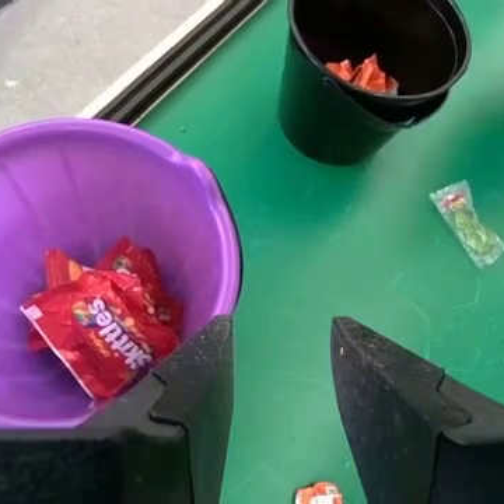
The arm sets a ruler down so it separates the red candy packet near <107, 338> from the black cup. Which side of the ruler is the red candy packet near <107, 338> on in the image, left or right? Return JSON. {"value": "left"}
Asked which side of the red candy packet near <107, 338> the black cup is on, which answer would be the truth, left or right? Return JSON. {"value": "right"}
